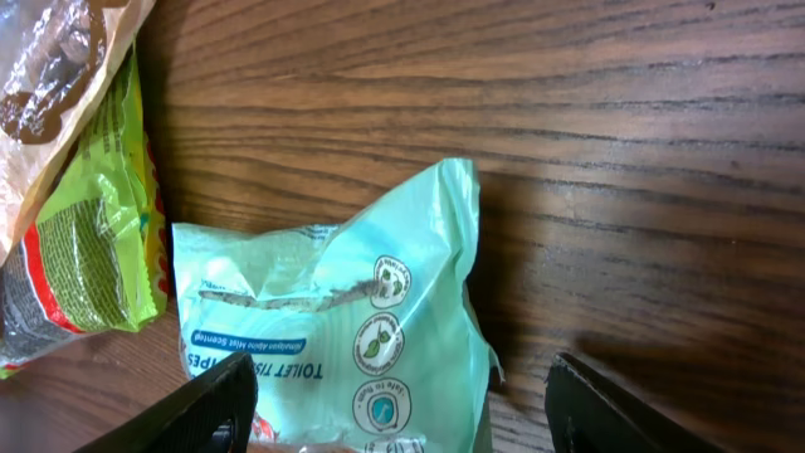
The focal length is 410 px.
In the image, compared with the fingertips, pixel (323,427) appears lower.
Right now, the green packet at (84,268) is 17.7 cm from the gripper tips.
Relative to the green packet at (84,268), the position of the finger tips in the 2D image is lower.
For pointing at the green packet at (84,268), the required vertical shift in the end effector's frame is down.
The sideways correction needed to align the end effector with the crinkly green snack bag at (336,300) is 1.7 cm left.
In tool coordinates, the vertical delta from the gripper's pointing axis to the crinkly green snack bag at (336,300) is 0.7 cm up.
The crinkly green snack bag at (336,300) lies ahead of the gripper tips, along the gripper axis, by 1.9 cm.
